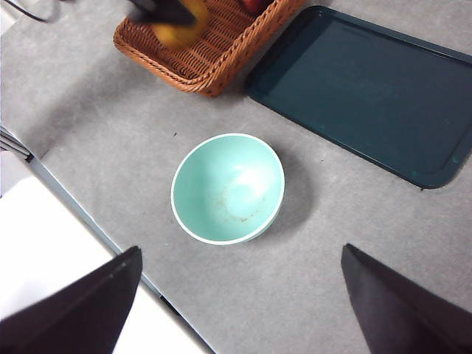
> Determine which of the golden oval fruit at (178, 30) and the bowl at (229, 187) is closer to the gripper's fingertips and name it.
The bowl.
> Gripper fingertips to the flat dark tray at (362, 88), straight line: more than 20 centimetres? True or false?
True.
